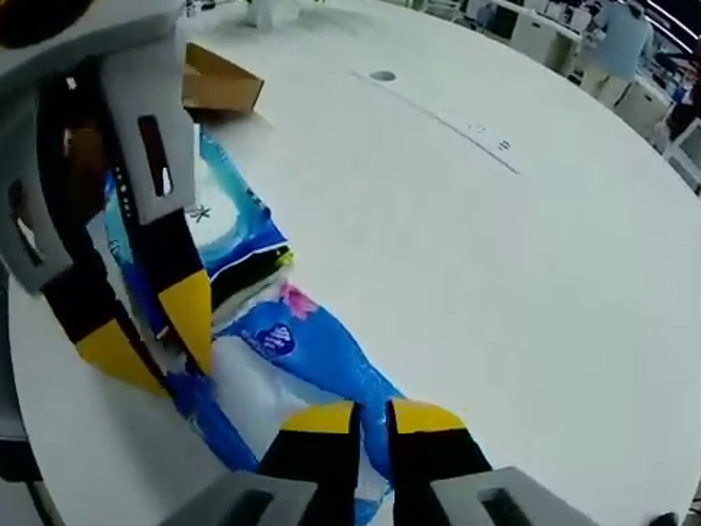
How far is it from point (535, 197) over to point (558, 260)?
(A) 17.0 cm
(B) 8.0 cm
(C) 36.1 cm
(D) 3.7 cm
B
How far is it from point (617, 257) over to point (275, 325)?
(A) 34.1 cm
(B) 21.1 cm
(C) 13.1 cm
A
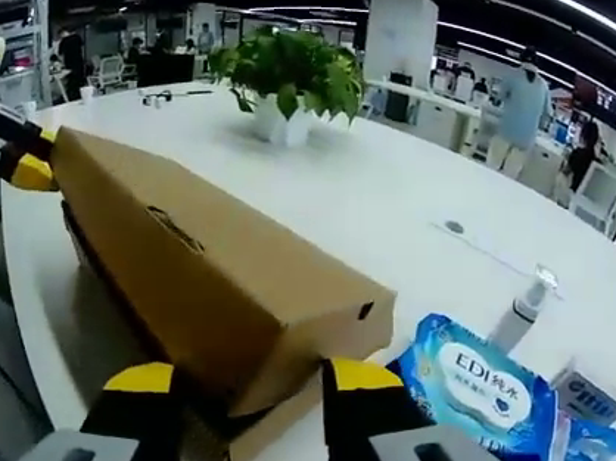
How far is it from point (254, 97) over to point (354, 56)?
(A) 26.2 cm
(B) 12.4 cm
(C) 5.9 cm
A
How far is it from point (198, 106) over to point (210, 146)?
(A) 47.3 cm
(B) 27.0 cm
A
